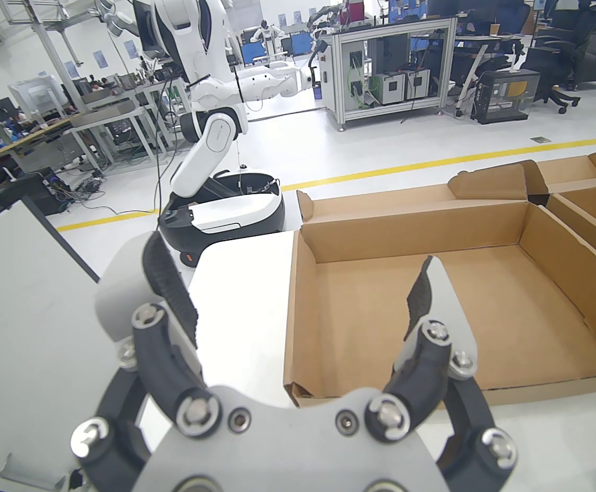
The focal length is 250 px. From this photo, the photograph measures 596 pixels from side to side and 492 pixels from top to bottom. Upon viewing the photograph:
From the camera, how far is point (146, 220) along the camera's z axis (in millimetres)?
2131

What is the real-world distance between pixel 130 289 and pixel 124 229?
2.46 meters

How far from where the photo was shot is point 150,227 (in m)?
2.04

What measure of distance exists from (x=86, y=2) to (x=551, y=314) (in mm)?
4832

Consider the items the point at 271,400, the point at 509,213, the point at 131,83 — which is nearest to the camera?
the point at 271,400

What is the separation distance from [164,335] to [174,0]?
1.16 meters

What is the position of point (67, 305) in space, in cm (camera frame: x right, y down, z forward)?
(-41.3, 10.7, 42.3)

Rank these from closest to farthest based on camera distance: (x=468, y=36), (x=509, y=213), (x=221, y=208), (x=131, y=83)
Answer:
(x=509, y=213) < (x=221, y=208) < (x=468, y=36) < (x=131, y=83)

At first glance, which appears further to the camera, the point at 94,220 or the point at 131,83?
the point at 131,83

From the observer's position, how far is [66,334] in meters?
0.41

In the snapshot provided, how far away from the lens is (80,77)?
136.31 inches

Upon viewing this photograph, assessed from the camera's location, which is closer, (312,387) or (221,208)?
(312,387)

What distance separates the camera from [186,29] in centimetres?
83.4

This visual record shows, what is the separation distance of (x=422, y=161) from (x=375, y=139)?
64.2cm

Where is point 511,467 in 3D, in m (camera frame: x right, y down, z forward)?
(0.052, 0.054, 0.056)

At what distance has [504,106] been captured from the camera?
2.50m

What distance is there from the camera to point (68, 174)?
3338 millimetres

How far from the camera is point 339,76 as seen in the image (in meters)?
2.62

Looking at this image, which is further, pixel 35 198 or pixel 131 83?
pixel 131 83

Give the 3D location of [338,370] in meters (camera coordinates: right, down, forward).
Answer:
(0.043, 0.131, 0.266)

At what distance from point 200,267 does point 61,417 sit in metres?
0.33

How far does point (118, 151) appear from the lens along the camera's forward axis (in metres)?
3.56

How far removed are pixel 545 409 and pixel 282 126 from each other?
3.62 m
